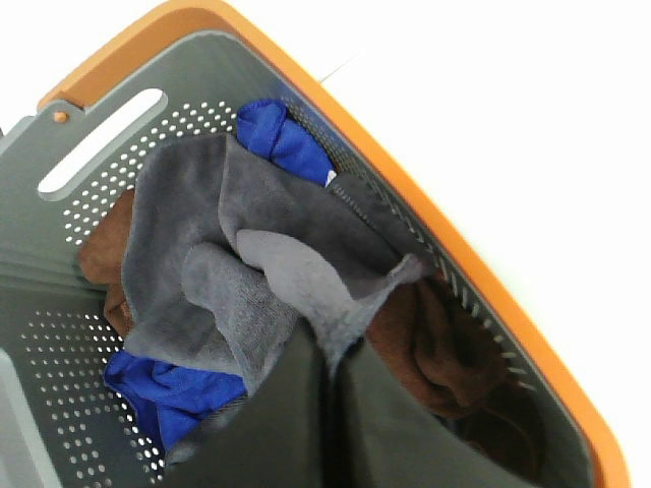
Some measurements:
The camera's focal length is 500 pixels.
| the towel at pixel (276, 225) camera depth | 0.374 meters |
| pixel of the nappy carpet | Not in view |
